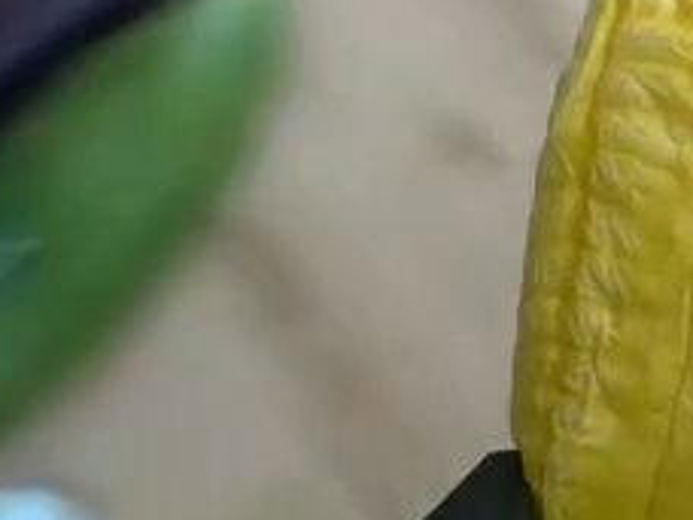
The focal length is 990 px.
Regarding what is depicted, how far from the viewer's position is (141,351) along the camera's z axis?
0.913ft

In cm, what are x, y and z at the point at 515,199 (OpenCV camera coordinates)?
(4.9, -1.8, 29.0)

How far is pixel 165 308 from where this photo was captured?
0.921ft

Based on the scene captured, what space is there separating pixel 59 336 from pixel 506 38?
15.0cm

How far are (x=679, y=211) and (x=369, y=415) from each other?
0.19 m

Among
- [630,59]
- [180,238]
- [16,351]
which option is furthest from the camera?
[180,238]

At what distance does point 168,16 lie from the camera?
0.884 ft

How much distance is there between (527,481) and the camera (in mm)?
93

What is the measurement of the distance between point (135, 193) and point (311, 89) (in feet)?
0.22

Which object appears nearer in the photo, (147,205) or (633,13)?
(633,13)

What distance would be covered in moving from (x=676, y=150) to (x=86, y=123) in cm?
18.8

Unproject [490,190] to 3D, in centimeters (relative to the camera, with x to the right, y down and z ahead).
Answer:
(4.2, -2.0, 29.0)

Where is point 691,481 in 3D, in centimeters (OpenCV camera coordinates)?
(3.2, 2.1, 8.7)

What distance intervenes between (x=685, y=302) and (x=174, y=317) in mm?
206

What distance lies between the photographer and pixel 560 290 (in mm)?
95

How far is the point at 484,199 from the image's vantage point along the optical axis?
290 millimetres

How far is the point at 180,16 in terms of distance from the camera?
0.881 feet

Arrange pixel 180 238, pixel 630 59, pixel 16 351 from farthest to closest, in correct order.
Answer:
pixel 180 238, pixel 16 351, pixel 630 59

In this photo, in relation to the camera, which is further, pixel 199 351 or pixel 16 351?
pixel 199 351

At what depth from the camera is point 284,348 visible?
279 mm

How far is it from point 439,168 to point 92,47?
0.09 metres

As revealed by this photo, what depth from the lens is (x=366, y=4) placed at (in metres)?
0.30

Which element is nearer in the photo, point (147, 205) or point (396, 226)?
point (147, 205)
